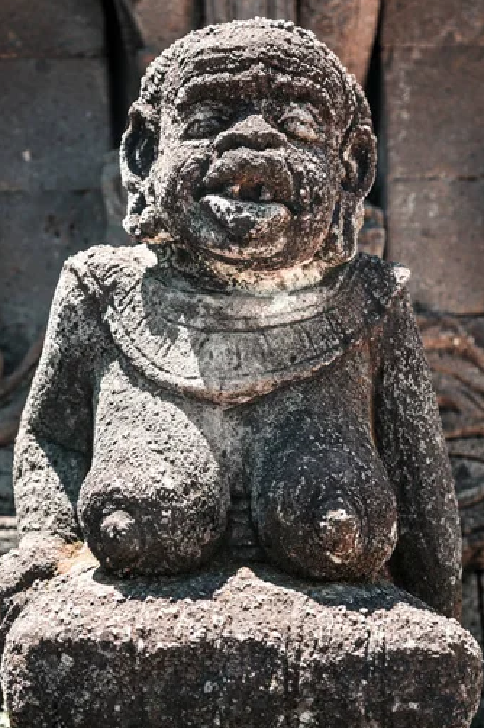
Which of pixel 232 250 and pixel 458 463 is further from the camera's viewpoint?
pixel 458 463

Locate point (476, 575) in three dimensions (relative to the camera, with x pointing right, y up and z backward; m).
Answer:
(0.81, -0.73, -5.67)

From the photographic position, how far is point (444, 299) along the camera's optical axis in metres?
5.78

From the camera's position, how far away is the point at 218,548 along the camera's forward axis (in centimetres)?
376

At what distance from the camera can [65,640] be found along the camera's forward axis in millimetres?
3454

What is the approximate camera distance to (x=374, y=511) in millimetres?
3689

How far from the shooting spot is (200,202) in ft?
12.4

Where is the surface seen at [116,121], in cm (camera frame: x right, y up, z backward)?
(-45, 88, -595)

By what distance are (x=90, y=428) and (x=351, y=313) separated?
72cm

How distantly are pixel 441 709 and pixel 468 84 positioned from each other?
9.68ft

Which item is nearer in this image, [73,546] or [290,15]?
[73,546]

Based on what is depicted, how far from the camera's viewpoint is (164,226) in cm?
387

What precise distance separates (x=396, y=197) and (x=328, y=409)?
211cm

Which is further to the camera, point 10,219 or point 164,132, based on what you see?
point 10,219

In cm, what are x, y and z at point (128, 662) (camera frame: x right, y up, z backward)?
(-24, -63, -344)

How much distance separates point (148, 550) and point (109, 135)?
257cm

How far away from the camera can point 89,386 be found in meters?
4.06

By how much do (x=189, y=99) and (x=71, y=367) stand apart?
29.0 inches

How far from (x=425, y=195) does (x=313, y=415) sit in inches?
85.5

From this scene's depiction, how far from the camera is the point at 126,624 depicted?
3.47m

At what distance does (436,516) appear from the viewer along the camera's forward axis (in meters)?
3.99
